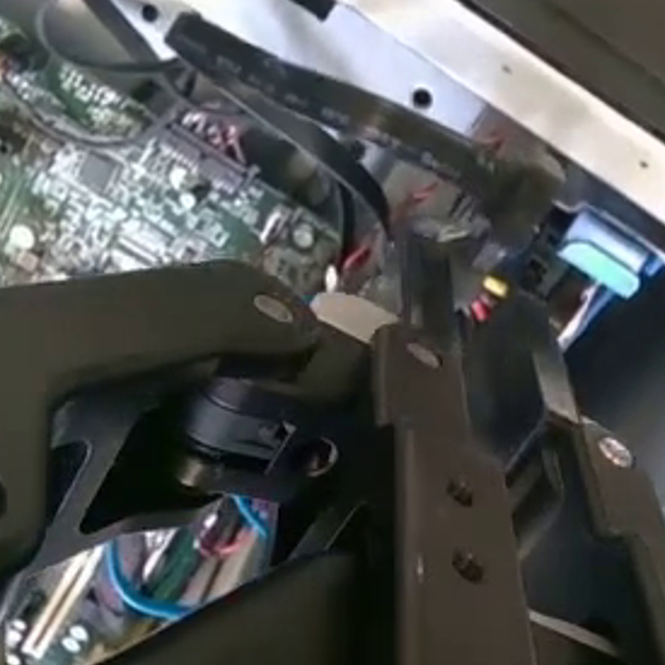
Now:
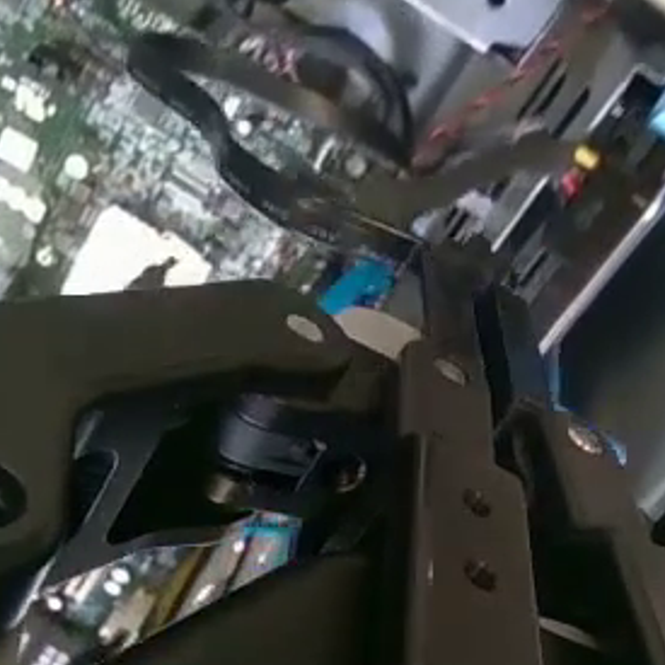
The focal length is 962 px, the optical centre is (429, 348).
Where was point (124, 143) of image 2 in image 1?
[70, 212]
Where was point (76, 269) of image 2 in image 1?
hidden
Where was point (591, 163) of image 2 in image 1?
[500, 291]
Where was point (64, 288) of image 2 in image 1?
hidden
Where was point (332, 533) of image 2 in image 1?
on the gripper
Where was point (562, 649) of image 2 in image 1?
on the gripper
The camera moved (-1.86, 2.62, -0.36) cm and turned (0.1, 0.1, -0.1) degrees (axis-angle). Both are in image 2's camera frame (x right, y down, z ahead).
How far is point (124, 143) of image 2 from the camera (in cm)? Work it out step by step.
Same point in image 1: (70, 212)
Lens distortion: small
Corrected for the turn = (70, 212) rotated by (-0.1, -0.1, 0.1) degrees = (68, 213)
Disparity in y = 213 − 143 = 70 px
Pixels from centre = 213 − 348 = -135 px
Depth = (focal length × move down − pixels from centre × move ahead) ÷ disparity = (962 × 2.62 − (-135) × (-0.36)) ÷ 70 = (2520.44 − 48.6) ÷ 70 = 2471.84 ÷ 70 = 35.3 cm
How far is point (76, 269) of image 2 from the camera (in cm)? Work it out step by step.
Same point in image 1: hidden, so can't triangulate
Depth ≈ 36.3 cm
